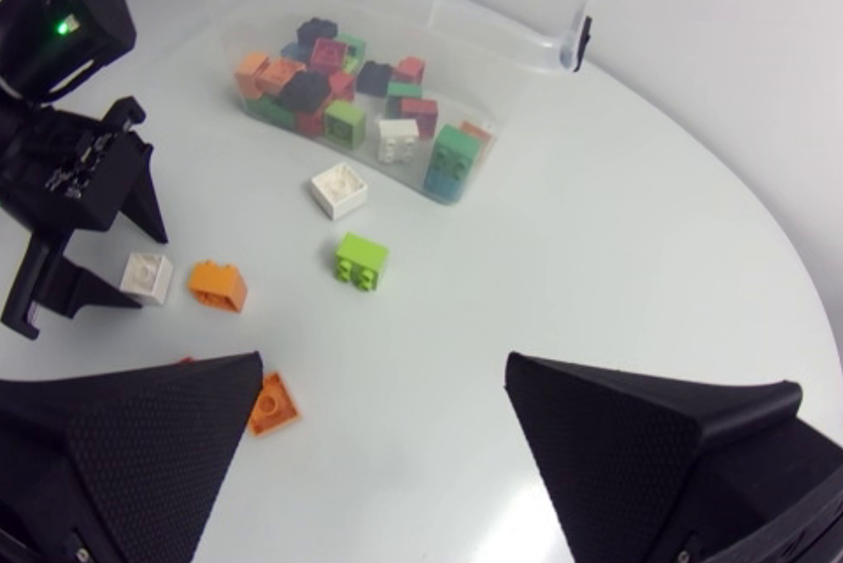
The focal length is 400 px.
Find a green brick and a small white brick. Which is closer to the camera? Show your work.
Green brick: at (360, 255), depth ≈ 26.2 cm
Small white brick: at (340, 192), depth ≈ 29.8 cm
Comparison: 26.2 < 29.8
Closer: green brick
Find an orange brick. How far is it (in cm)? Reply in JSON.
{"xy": [274, 411], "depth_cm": 21.8}
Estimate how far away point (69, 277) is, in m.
0.174
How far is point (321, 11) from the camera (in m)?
0.206
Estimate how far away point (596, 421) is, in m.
0.062
